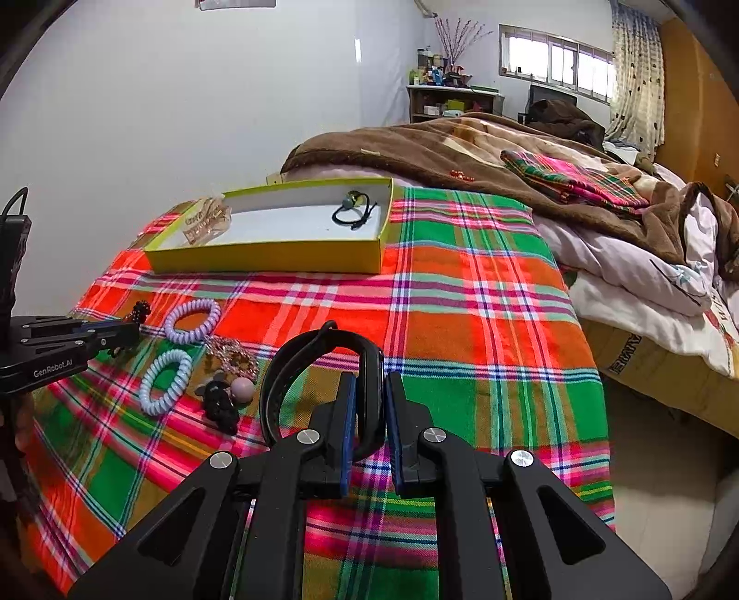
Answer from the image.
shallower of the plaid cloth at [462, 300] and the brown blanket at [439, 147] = plaid cloth
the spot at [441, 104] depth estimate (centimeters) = 184.9
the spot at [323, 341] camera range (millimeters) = 131
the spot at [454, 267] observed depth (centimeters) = 23.4
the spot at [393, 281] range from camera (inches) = 8.9
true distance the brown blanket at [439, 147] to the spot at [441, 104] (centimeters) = 188.9
